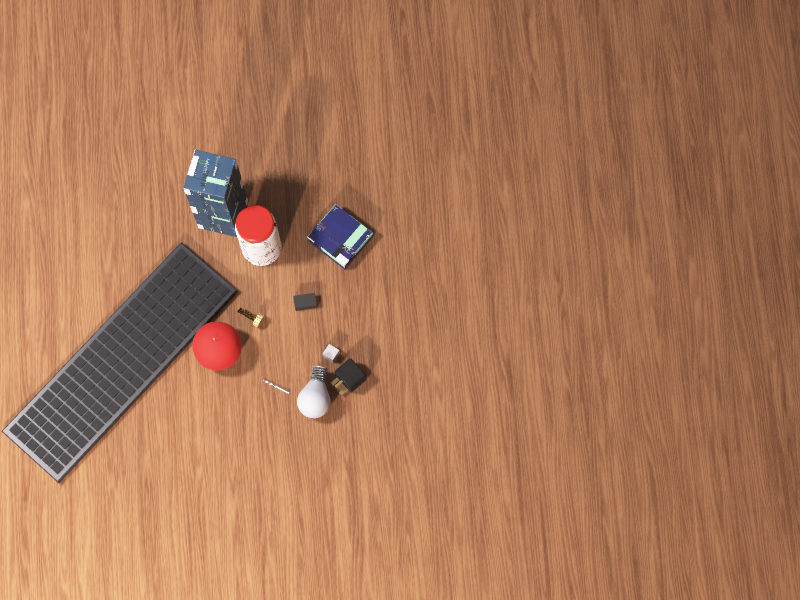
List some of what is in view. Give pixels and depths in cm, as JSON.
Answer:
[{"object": "keyboard", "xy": [119, 362], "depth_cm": 324.5}, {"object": "plug", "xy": [349, 376], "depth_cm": 321.3}]

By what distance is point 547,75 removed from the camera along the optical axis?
133.44 inches

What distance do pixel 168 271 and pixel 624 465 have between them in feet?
2.709

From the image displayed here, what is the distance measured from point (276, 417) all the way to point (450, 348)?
0.311 metres

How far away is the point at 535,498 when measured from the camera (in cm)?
318.6

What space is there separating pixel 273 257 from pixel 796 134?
0.919 meters

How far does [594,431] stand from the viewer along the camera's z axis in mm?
3214

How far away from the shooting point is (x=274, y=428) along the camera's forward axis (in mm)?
3226

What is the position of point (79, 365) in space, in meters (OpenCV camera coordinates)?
(-0.532, 0.109, 3.245)

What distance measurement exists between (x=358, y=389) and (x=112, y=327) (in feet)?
1.391

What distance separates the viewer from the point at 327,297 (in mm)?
3287

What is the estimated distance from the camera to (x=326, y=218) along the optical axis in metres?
3.298

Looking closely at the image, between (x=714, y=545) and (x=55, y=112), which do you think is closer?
(x=714, y=545)

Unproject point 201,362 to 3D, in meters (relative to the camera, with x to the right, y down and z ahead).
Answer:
(-0.326, 0.103, 3.210)

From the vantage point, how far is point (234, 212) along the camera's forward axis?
3.237 meters

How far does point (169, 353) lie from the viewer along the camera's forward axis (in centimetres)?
324.8
